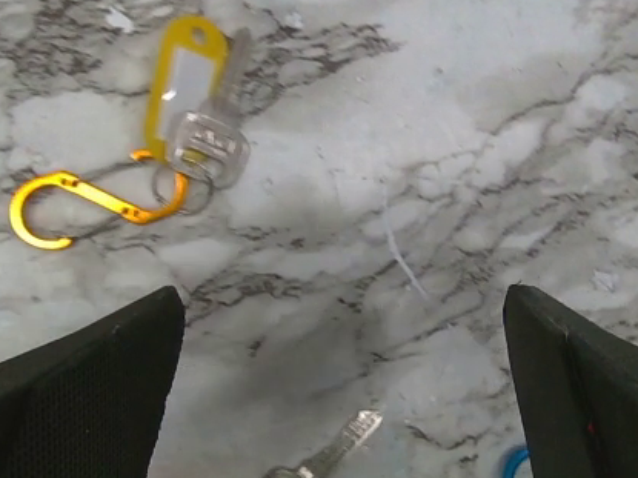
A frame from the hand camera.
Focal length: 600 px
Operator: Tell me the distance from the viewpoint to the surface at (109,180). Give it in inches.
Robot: Roughly 7.6 inches.
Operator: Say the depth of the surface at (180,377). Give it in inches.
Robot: I'd estimate 7.7 inches.
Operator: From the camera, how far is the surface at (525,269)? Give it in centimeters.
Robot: I'd say 21.4 centimeters.
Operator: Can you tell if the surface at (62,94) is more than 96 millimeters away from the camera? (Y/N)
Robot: Y.
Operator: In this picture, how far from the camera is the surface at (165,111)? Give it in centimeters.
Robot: 18.8 centimeters or so.
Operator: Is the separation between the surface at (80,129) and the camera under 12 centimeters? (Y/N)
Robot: N.
